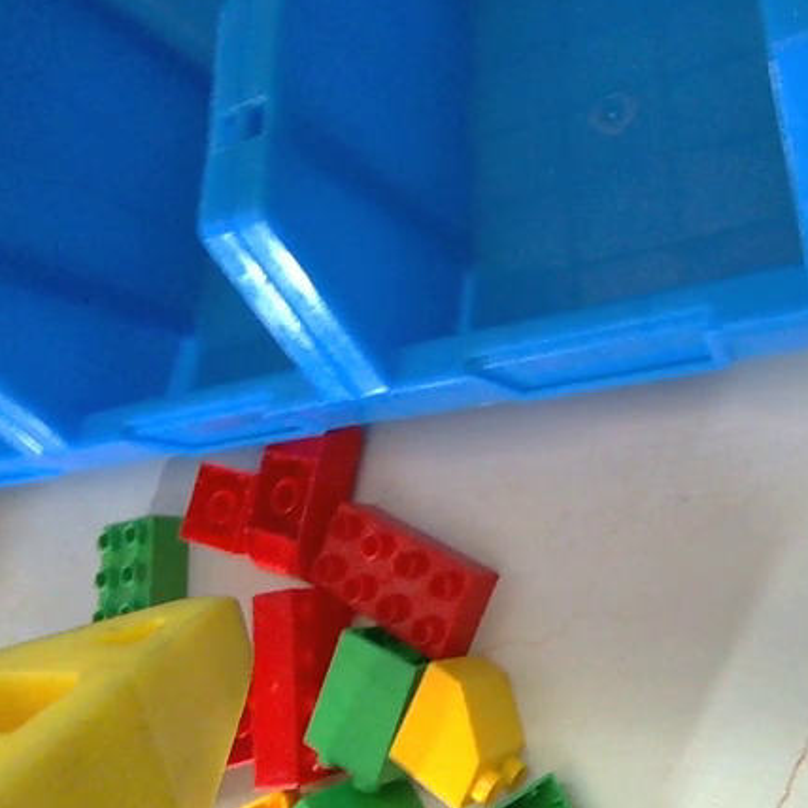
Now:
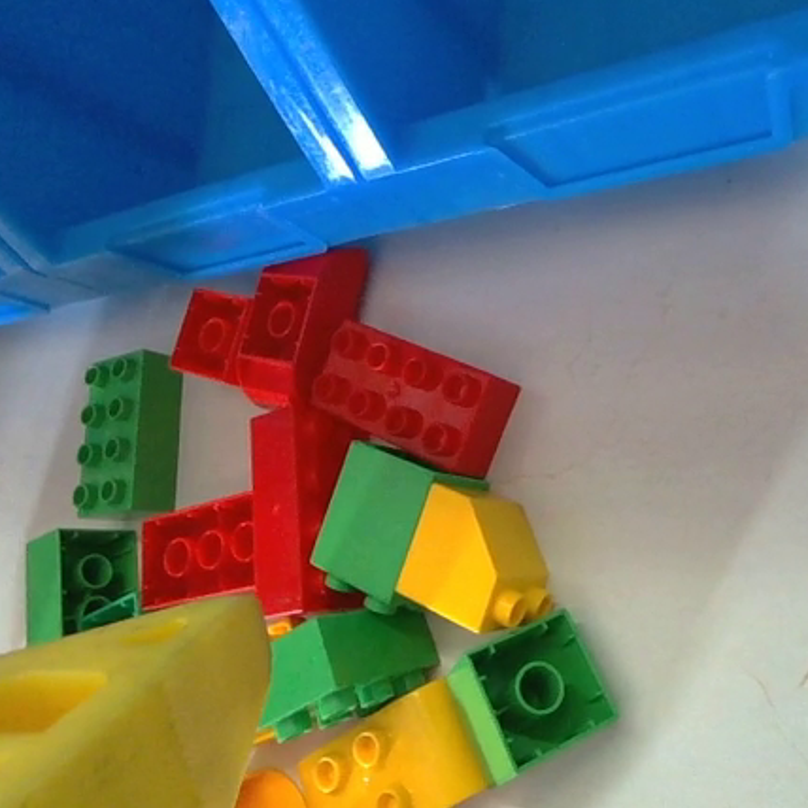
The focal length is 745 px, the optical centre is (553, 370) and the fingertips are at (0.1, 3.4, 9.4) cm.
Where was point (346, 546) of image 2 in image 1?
[336, 730]
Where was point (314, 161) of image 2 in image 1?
[314, 383]
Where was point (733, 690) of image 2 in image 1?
out of view
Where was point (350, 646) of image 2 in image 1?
out of view
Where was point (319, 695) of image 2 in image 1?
out of view
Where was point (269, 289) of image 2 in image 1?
[272, 467]
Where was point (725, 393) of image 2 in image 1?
[683, 573]
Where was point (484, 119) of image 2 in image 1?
[464, 350]
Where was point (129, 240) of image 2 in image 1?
[143, 430]
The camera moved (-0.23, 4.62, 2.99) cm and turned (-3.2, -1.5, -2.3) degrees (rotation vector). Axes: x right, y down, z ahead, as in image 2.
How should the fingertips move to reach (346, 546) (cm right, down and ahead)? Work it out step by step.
In image 1: (336, 730)
Lens distortion: small
Corrected for the turn = (336, 730) rotated by (3.2, 1.5, 2.3) degrees = (349, 669)
Shift in y = 669 - 546 = 123 px
Pixels from centre = 669 - 370 = 299 px
Depth = (focal length * move down - pixels from centre * move ahead) / shift = (745 * 4.62 - 299 * 2.99) / 123 = (3441.9 - 894.01) / 123 = 2547.89 / 123 = 20.7 cm
Right of the camera = (x - centre x) * depth / focal length = (346 - 553) * 20.7 / 745 = -5.8 cm
Down from the camera = (y - centre y) * depth / focal length = (546 - 370) * 20.7 / 745 = 4.9 cm
From the fingertips = (right, down, depth) - fingertips = (-5.8, 4.9, 20.7) - (0.1, 3.4, 9.4) = (-5.9, 1.5, 11.3) cm
Between the fingers? no
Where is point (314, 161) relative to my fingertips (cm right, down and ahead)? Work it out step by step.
In image 1: (314, 383)
Lens distortion: small
Corrected for the turn = (314, 383) rotated by (3.2, 1.5, 2.3) degrees = (336, 332)
Shift in y = 332 - 161 = 171 px
Pixels from centre = 332 - 370 = -38 px
Depth = (focal length * move down - pixels from centre * move ahead) / shift = (745 * 4.62 - (-38) * 2.99) / 171 = (3441.9 - (-113.62)) / 171 = 3555.52 / 171 = 20.8 cm
Right of the camera = (x - centre x) * depth / focal length = (314 - 553) * 20.8 / 745 = -6.7 cm
Down from the camera = (y - centre y) * depth / focal length = (161 - 370) * 20.8 / 745 = -5.8 cm
From the fingertips = (right, down, depth) - fingertips = (-6.7, -5.8, 20.8) - (0.1, 3.4, 9.4) = (-6.8, -9.2, 11.4) cm
Between the fingers? no
